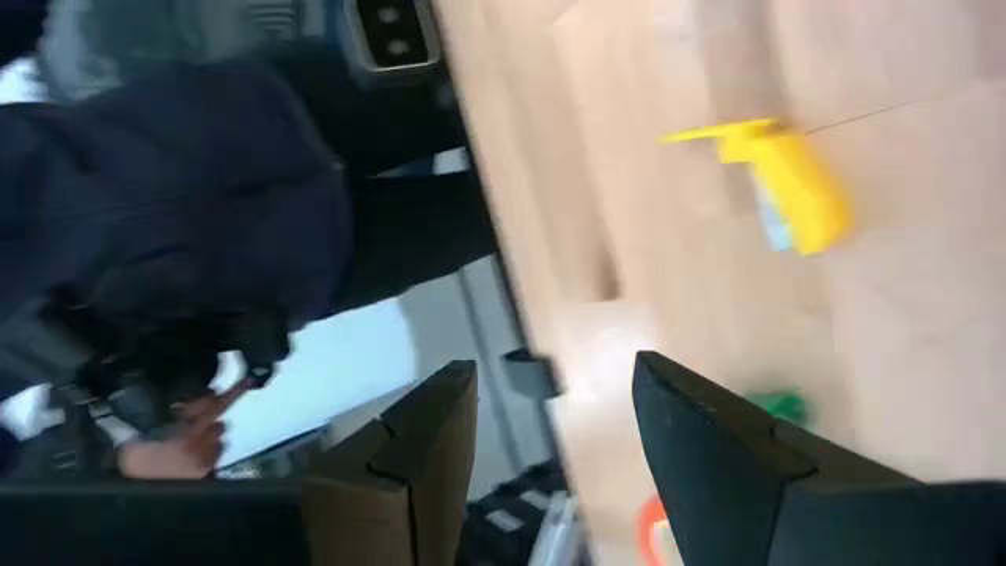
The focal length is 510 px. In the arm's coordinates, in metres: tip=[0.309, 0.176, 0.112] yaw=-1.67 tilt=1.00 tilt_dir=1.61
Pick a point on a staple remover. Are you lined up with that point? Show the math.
Staple remover: pixel (804, 192)
Spot straight below the gripper: (829, 257)
Gap right in the picture ≈ -0.006 m
Gap up in the picture ≈ 0.022 m
Picture right, in the arm's axes = (cos(yaw), sin(yaw)) = (cos(-1.67), sin(-1.67)) = (-0.099, -0.995)
Picture up, in the arm's axes = (-sin(yaw), cos(yaw)) = (0.995, -0.099)
Move = gap right * picture right + gap up * picture up = -0.006 * (-0.099, -0.995) + 0.022 * (0.995, -0.099) = (0.022, 0.004) m
Goal = tip + move = (0.309, 0.176) + (0.022, 0.004) = (0.331, 0.180) m
Distance to move = sqrt(0.022^2 + 0.004^2) = 0.022 m
Lined up (within 0.02 m)? 0.022 >= 0.02, so no
